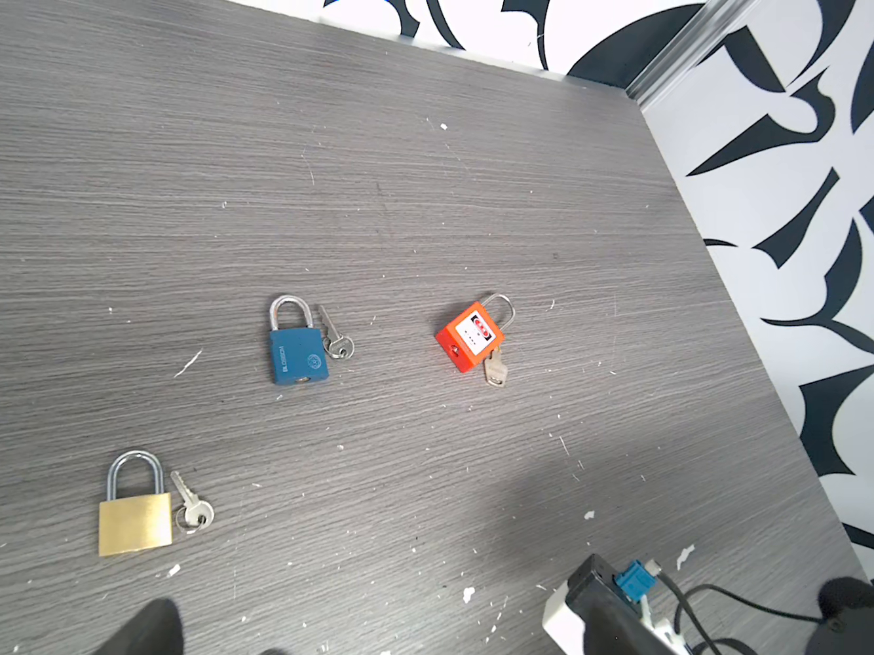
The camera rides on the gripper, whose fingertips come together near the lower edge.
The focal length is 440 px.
* **the blue padlock at (298, 355) from gripper fingertips:** 8.9 in
* **left or right from the fingertips to the red padlock at (473, 334):** Right
* **the red padlock at (473, 334) depth along approach from the fingertips:** 11.0 in
* **TCP to the key at (193, 517) along tool axis:** 5.4 in
* **fingers to the small brass padlock at (136, 522) forward along the gripper's axis:** 4.8 in
* **lateral correction for the small brass padlock at (136, 522):** Left
